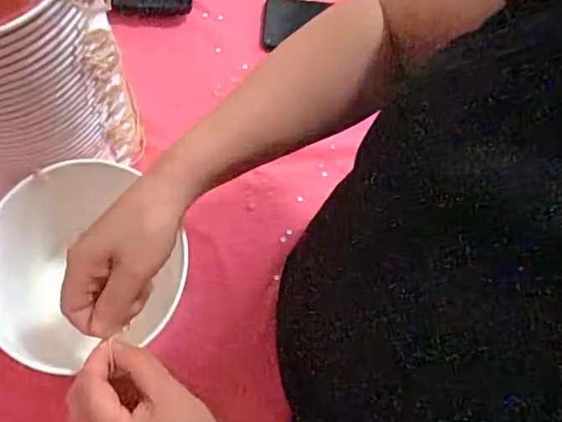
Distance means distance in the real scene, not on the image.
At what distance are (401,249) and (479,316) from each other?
78 millimetres

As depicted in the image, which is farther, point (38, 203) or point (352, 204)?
point (352, 204)

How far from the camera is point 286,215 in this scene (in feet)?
1.922

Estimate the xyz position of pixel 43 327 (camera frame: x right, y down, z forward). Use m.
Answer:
(-0.203, 0.100, 0.453)

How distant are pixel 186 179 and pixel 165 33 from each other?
33.6cm

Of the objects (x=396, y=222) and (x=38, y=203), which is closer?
(x=38, y=203)

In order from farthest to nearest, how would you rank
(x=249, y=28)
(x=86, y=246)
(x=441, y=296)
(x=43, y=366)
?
(x=249, y=28) → (x=441, y=296) → (x=43, y=366) → (x=86, y=246)

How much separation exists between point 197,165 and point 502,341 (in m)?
0.273

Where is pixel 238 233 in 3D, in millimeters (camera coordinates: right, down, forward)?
(-44, 23, 571)

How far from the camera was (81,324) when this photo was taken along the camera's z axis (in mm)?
362

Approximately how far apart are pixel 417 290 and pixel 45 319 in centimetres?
31.5

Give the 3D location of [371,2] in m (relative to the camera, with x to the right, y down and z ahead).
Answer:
(0.061, -0.144, 0.395)

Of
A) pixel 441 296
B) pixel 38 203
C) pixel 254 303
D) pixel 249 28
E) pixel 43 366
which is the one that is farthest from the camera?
pixel 249 28

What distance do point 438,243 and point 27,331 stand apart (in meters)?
0.349

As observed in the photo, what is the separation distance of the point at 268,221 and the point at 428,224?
0.170 metres

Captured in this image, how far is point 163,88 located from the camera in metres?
0.603

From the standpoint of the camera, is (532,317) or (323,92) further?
(532,317)

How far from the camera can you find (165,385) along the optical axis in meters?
0.357

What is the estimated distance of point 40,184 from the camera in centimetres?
42.4

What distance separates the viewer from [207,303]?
21.18 inches

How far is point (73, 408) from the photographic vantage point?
336mm

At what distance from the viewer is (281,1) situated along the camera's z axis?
669 millimetres

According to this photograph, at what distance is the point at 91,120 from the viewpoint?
431 millimetres
